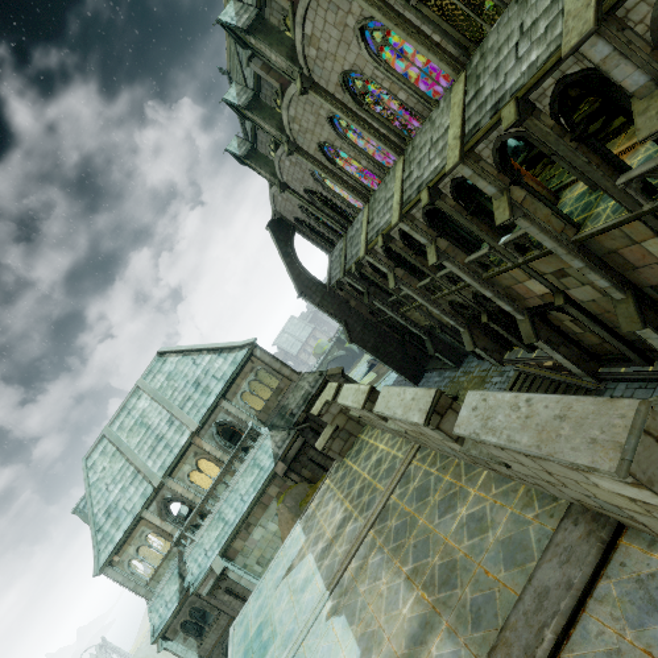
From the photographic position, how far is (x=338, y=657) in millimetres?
7799

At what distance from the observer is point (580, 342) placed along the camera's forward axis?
23267mm

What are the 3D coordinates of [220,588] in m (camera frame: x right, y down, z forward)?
(-6.76, 16.24, 24.74)

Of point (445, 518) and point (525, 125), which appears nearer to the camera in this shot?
point (445, 518)

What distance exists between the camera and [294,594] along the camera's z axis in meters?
11.2

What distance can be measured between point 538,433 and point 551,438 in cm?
20

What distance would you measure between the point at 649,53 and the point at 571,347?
15.7 metres

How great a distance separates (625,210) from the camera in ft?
49.8

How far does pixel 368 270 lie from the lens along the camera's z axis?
103 ft

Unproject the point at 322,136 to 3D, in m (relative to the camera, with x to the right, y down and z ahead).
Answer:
(-0.49, -11.33, 26.10)

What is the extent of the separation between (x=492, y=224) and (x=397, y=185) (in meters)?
5.64

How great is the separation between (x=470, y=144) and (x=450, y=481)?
41.6 ft

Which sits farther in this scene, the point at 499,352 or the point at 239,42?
the point at 499,352

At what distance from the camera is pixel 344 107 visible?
22.6 m

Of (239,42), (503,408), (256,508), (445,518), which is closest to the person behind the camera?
(503,408)

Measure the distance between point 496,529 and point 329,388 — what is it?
9047 mm

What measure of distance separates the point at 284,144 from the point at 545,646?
29137 millimetres

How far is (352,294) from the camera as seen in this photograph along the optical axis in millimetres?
37466

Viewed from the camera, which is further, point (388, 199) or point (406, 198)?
point (388, 199)

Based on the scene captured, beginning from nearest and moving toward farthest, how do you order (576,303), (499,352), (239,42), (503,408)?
(503,408) < (576,303) < (239,42) < (499,352)

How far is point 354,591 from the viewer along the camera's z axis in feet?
28.9

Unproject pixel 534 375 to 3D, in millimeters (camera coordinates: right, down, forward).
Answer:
(12482, 2934, 26518)

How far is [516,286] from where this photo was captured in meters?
22.2
